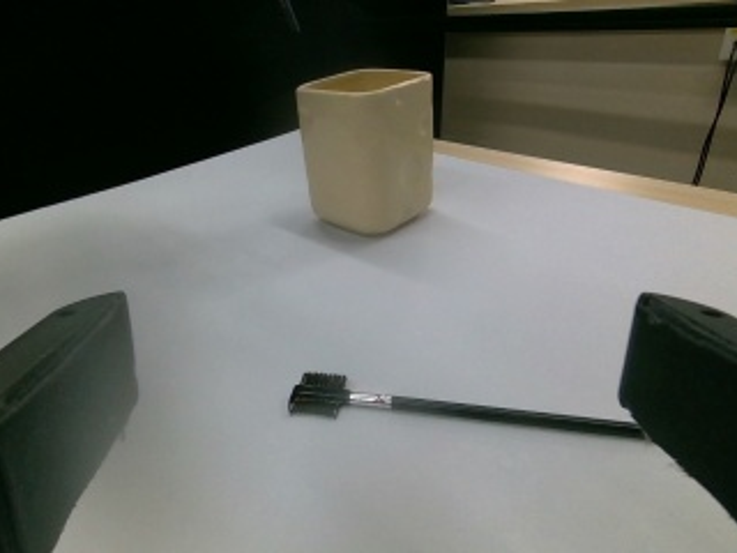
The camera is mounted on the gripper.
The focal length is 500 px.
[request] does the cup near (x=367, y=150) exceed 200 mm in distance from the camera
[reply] yes
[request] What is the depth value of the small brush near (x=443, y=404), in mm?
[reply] 233
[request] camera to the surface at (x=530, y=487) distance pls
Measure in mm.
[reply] 197
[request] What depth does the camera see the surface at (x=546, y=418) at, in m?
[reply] 0.222
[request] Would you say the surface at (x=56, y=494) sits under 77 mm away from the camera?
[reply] yes
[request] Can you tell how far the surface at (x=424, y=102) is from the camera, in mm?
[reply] 368
